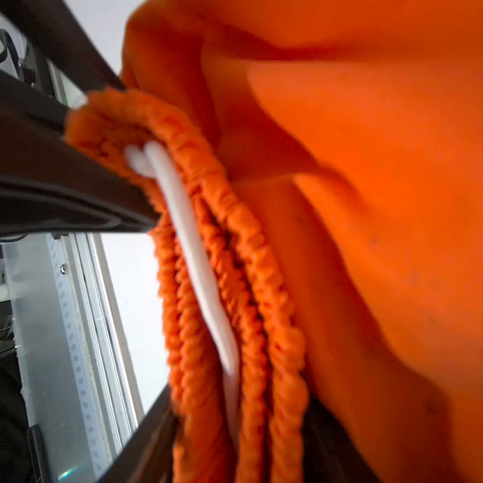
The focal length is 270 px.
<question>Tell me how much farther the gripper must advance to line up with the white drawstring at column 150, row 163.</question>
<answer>Approximately 14 mm</answer>
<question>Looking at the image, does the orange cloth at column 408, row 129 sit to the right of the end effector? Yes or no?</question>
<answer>Yes</answer>
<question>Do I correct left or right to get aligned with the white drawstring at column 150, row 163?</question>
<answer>Left</answer>
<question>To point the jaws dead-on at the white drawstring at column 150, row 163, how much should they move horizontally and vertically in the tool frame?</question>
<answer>Left 24 mm, then up 72 mm</answer>
